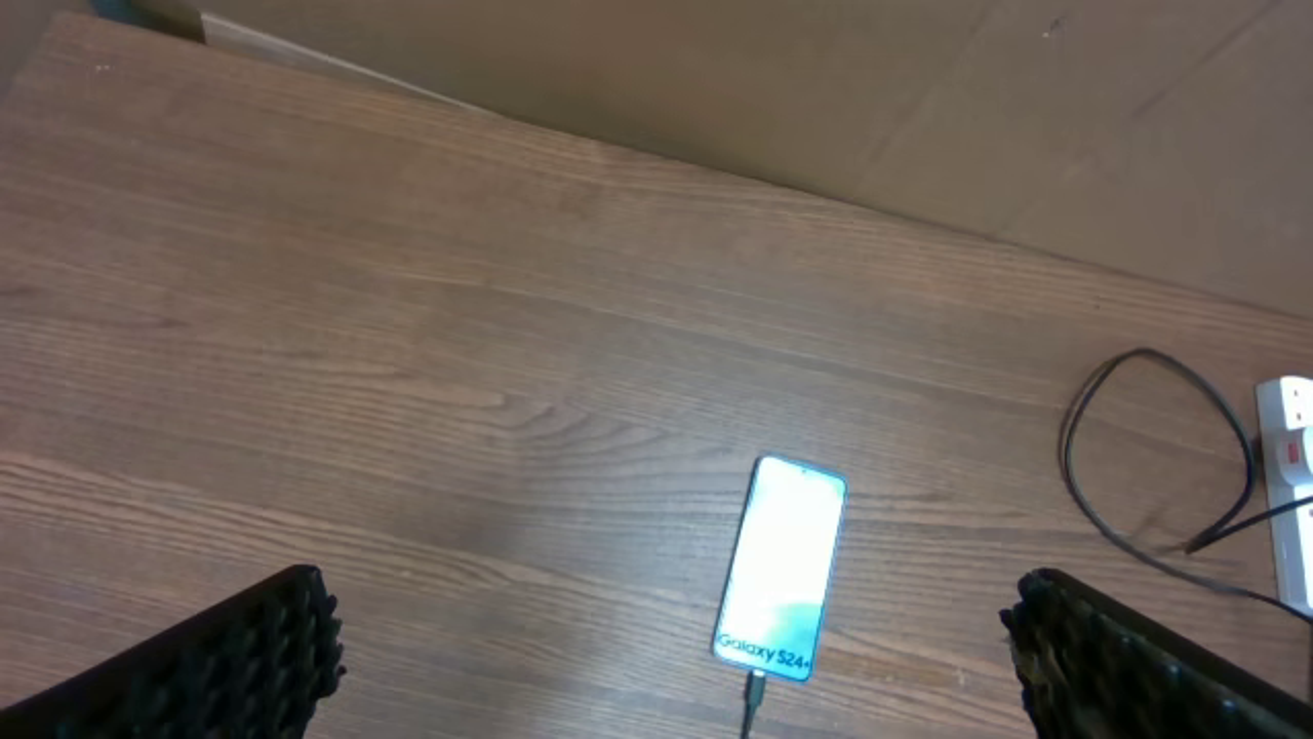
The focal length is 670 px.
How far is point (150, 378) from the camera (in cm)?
49.7
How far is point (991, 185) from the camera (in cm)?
56.8
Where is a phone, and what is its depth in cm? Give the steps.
Pixel: (776, 584)
Opposite edges: (759, 667), (808, 464)
Size in the image = √((808 - 759)² + (667 - 464)²) = 209 px
Actual size ≈ 15.7 cm
Depth = focal length × actual size / size in the image = 670 × 15.7 / 209 = 50.3 cm
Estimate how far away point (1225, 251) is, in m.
0.588
